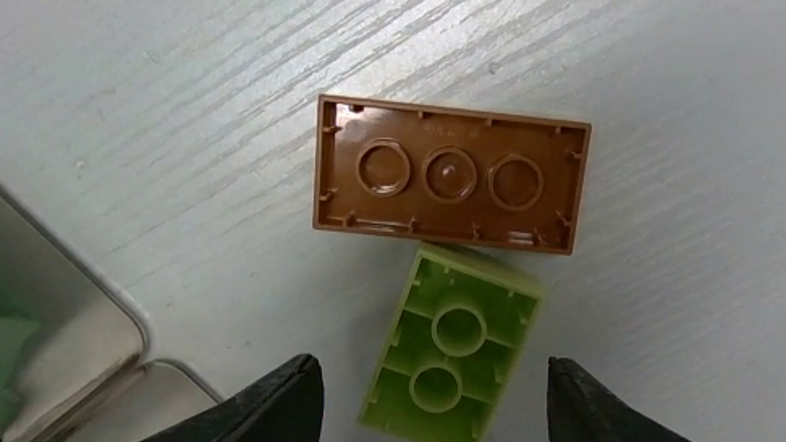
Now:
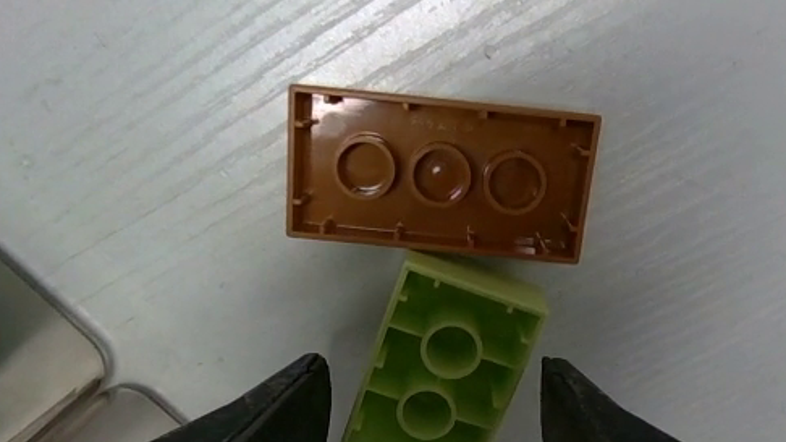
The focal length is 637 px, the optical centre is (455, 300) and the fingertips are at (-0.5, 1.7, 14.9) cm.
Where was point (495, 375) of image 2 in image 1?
[497, 354]
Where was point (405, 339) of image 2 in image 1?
[417, 320]
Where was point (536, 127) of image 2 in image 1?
[534, 133]
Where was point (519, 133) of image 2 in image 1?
[520, 139]
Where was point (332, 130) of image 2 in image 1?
[354, 135]
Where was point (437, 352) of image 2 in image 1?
[446, 332]
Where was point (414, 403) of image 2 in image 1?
[425, 379]
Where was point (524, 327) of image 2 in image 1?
[523, 310]
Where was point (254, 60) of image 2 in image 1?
[286, 74]
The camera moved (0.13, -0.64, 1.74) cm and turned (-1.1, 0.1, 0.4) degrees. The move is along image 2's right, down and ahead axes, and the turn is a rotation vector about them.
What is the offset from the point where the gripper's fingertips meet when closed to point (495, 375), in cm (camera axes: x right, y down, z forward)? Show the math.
In image 1: (497, 354)
Lens distortion: small
Without the rotation = (497, 354) rotated by (1.1, -0.1, -0.4) degrees = (496, 341)
Shift in y = 341 - 375 = -34 px
Pixels from centre = 341 - 300 = 41 px
Depth = (focal length * move down - pixels from centre * move ahead) / shift = (637 * (-0.64) - 41 * 1.74) / (-34) = (-407.68 - 71.34) / (-34) = -479.02 / (-34) = 14.1 cm
Right of the camera = (x - centre x) * depth / focal length = (495 - 455) * 14.1 / 637 = 0.9 cm
Down from the camera = (y - centre y) * depth / focal length = (375 - 300) * 14.1 / 637 = 1.7 cm
Offset = (right, down, depth) - fingertips = (0.9, 1.7, 14.1) - (-0.5, 1.7, 14.9) = (1.4, 0.0, -0.8) cm
Between the fingers? yes
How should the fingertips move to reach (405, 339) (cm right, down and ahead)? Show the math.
In image 1: (417, 320)
Lens distortion: small
Without the rotation = (417, 320) rotated by (1.1, -0.1, -0.4) degrees = (416, 308)
Shift in y = 308 - 339 = -31 px
Pixels from centre = 308 - 300 = 8 px
Depth = (focal length * move down - pixels from centre * move ahead) / shift = (637 * (-0.64) - 8 * 1.74) / (-31) = (-407.68 - 13.92) / (-31) = -421.6 / (-31) = 13.6 cm
Right of the camera = (x - centre x) * depth / focal length = (405 - 455) * 13.6 / 637 = -1.1 cm
Down from the camera = (y - centre y) * depth / focal length = (339 - 300) * 13.6 / 637 = 0.8 cm
Offset = (right, down, depth) - fingertips = (-1.1, 0.8, 13.6) - (-0.5, 1.7, 14.9) = (-0.6, -0.9, -1.3) cm
Between the fingers? maybe
